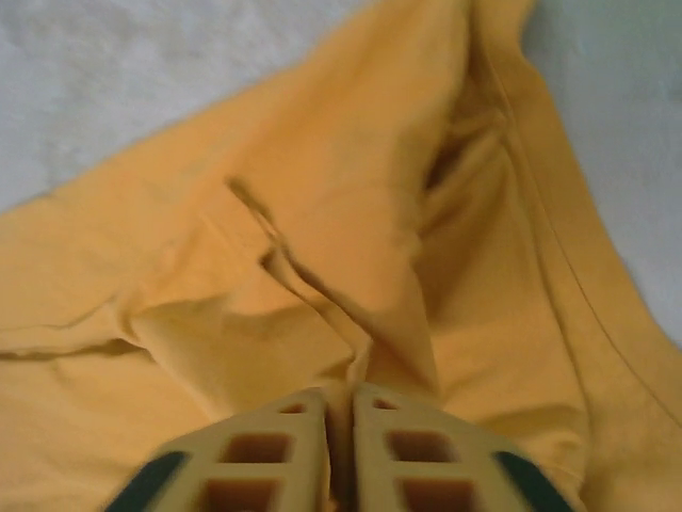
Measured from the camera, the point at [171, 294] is 23.3 cm away.
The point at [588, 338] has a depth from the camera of 15.7 cm.
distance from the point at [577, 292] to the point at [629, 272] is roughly 1.9 cm
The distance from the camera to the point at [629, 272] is 15.3 cm.
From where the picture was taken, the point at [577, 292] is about 15.9 cm away.
